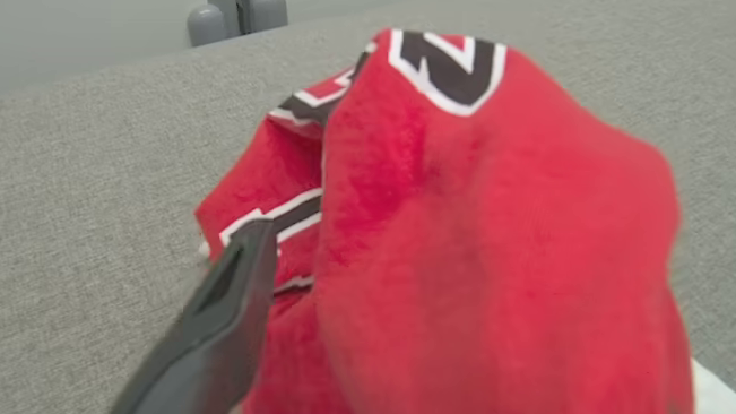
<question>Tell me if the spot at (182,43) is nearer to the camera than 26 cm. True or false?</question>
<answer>false</answer>
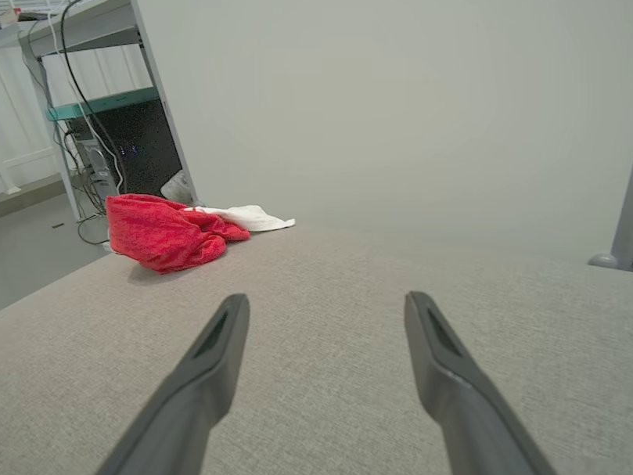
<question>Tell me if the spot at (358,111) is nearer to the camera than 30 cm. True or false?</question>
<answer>false</answer>
